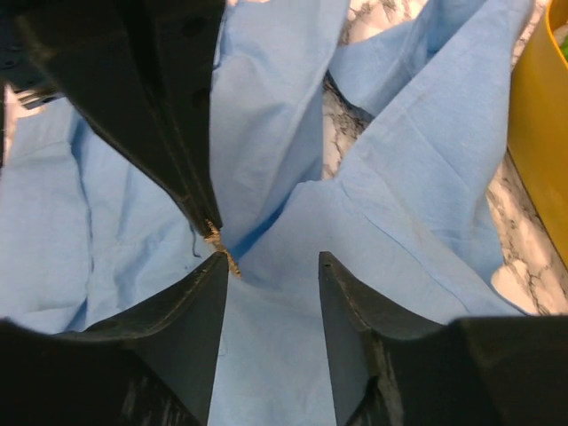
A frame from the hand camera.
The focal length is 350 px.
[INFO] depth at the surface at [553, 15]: 25.9cm
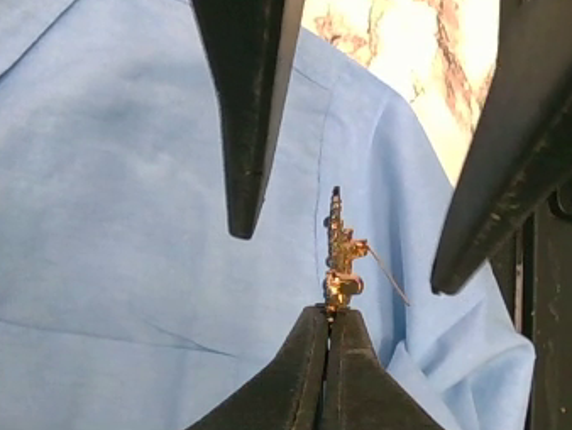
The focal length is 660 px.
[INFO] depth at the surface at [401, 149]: 36.1cm
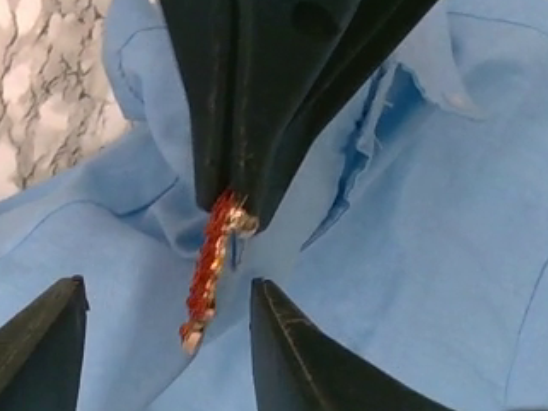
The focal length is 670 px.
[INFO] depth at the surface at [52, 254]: 20.6cm
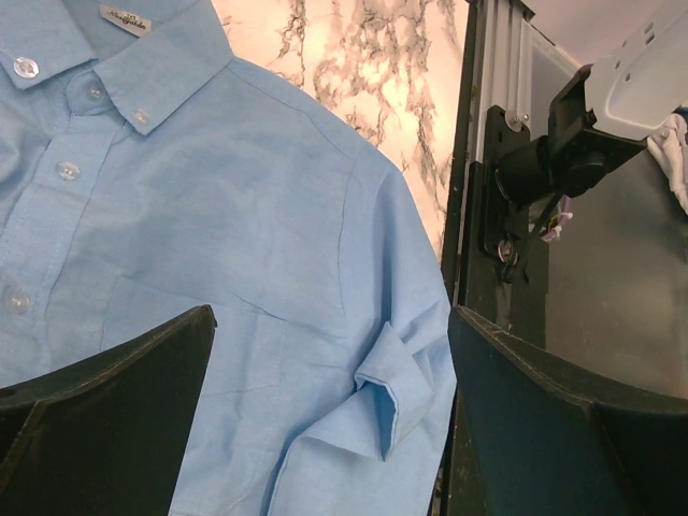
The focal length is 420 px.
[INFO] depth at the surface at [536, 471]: 8.1cm
